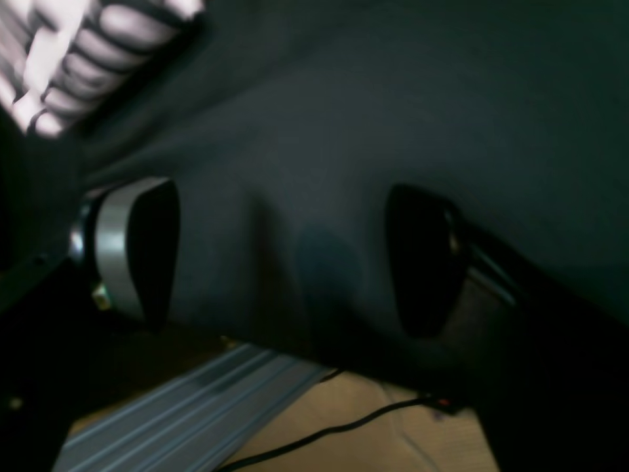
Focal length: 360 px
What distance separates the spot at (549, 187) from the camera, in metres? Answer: Maybe 0.119 metres.
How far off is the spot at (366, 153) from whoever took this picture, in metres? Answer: It's 0.149 metres away.
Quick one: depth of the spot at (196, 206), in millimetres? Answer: It's roughly 214 millimetres from the lens.
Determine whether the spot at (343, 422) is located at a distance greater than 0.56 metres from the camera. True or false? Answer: True.
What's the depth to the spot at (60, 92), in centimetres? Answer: 21.3 centimetres.
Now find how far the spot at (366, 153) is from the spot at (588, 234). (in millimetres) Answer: Roughly 77 millimetres.
